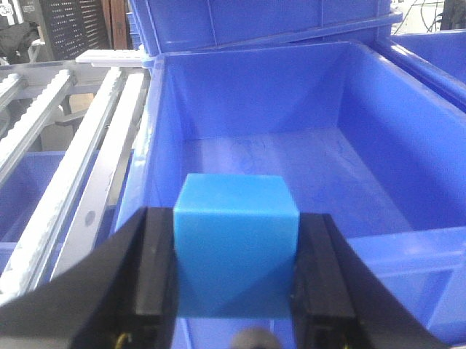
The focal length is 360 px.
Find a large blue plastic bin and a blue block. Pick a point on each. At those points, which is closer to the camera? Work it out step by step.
Large blue plastic bin: at (180, 25), depth ~ 61.0 cm
Blue block: at (237, 222), depth ~ 9.6 cm
Depths: 9.6 < 61.0
Closer to the camera: blue block
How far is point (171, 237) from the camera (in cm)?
9.8
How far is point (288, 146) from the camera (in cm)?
64.9
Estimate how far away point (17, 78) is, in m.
1.016
